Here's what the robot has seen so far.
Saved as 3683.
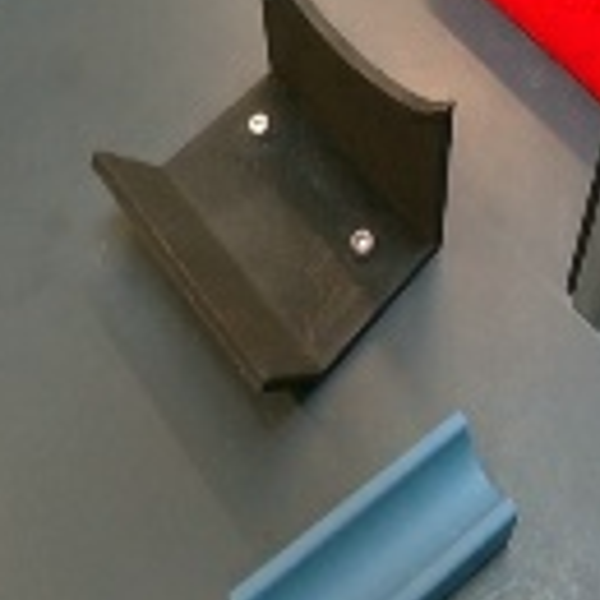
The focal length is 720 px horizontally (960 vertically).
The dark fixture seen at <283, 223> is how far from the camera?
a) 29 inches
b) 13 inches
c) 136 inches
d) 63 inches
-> b)
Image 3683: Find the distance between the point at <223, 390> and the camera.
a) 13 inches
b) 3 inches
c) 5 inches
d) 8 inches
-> a)
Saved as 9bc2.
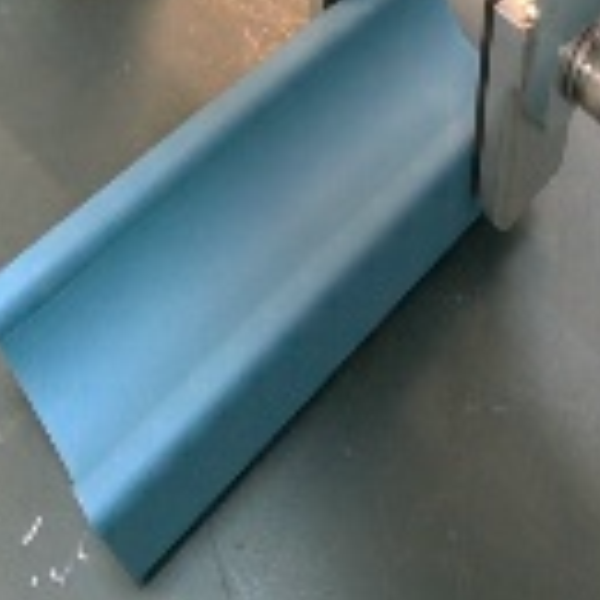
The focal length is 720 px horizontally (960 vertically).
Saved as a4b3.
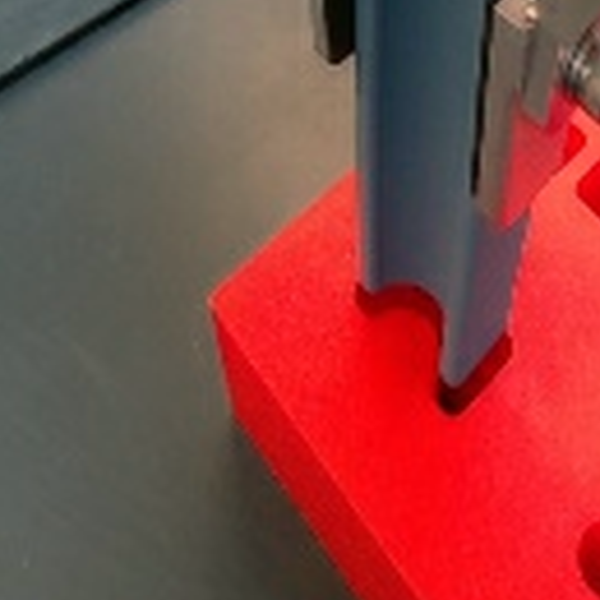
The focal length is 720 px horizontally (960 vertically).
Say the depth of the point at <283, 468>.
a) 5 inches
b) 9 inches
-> b)
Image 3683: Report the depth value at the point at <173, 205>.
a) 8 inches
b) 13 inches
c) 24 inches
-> b)
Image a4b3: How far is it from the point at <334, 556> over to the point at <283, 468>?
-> 1 inch
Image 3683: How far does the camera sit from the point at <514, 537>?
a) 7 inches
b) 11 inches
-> b)
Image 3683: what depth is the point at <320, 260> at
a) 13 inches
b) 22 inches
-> a)
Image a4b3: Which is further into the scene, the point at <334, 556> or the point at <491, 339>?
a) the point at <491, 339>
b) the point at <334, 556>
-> b)
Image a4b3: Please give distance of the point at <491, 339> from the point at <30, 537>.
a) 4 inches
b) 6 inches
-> b)
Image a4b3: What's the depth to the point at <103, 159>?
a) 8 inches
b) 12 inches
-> b)
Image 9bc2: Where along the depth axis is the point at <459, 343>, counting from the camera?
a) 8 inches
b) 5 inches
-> b)
